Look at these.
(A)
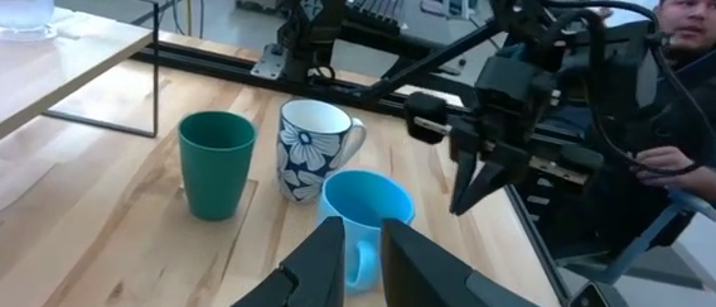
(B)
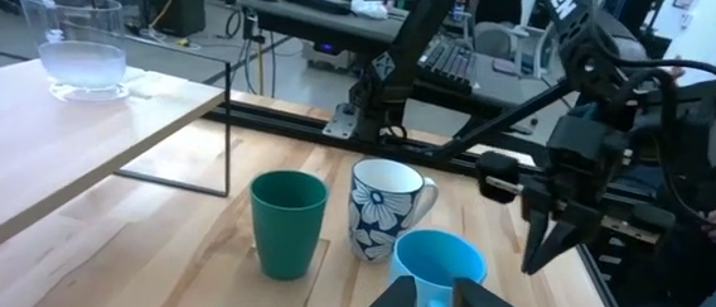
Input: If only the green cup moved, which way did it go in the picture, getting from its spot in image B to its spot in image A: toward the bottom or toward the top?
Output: Toward the top.
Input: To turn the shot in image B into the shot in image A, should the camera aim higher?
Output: No.
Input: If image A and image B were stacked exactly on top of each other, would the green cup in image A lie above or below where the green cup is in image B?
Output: Above.
